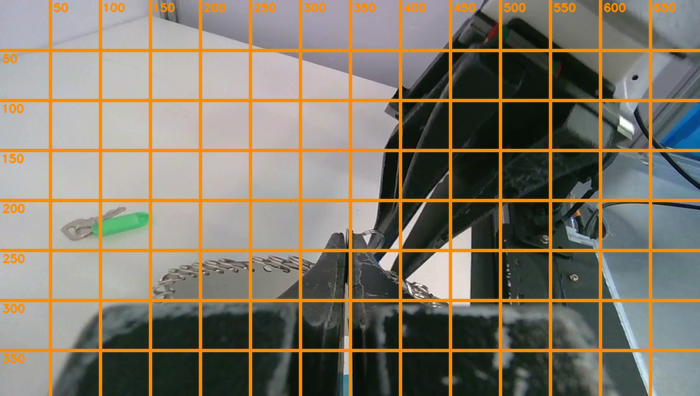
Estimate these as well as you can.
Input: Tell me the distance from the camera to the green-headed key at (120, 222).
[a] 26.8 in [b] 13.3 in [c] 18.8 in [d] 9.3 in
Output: [b]
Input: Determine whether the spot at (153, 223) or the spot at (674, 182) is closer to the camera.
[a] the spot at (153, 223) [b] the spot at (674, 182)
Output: [a]
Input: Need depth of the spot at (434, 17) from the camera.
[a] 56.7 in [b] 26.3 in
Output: [b]
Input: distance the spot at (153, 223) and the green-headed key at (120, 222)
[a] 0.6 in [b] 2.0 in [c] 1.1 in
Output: [c]
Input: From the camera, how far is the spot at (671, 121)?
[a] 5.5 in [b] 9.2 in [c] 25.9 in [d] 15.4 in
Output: [c]
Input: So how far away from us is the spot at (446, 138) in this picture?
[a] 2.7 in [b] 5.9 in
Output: [b]
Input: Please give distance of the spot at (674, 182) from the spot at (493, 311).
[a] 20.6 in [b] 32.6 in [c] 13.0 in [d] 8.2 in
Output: [b]
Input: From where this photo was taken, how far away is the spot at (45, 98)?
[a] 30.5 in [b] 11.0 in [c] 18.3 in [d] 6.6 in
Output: [c]
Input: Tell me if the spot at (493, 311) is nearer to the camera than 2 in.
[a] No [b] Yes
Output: [b]
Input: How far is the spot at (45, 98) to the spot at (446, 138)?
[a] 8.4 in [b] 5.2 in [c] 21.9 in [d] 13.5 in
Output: [c]
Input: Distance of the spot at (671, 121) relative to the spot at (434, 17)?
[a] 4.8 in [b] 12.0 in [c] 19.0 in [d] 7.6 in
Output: [c]
